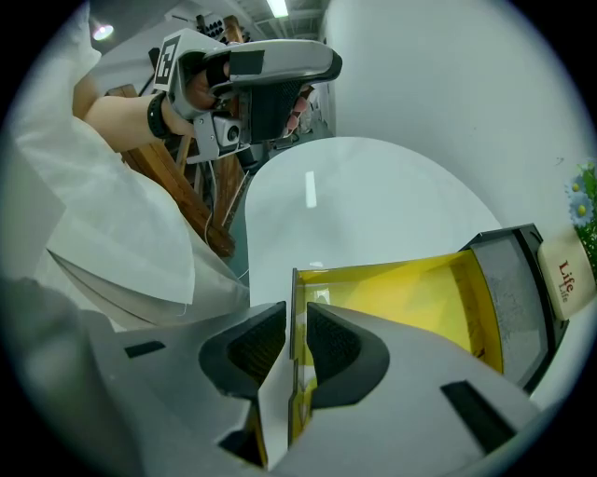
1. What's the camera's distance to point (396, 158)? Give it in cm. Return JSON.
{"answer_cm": 31.6}
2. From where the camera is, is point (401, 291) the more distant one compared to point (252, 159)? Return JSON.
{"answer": false}
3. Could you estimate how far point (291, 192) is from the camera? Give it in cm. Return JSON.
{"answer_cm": 28.4}
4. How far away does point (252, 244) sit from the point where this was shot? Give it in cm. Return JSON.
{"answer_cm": 22.5}
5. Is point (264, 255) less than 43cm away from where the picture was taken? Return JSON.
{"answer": true}
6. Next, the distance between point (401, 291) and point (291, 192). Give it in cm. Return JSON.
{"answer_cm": 25.5}
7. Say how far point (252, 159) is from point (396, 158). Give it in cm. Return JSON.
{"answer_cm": 178.7}
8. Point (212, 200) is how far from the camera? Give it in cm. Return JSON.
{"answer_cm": 100.5}
